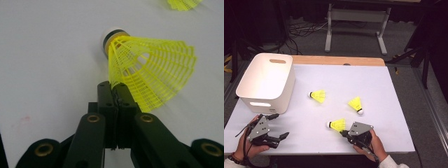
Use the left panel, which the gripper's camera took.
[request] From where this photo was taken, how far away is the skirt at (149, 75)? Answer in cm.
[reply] It's 13.7 centimeters away.
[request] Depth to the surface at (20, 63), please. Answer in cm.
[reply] About 13.2 centimeters.
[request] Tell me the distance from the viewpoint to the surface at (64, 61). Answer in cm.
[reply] 14.1 centimeters or so.
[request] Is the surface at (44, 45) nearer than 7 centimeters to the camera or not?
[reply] No.
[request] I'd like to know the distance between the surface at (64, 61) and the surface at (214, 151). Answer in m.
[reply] Somewhere around 0.126 meters.
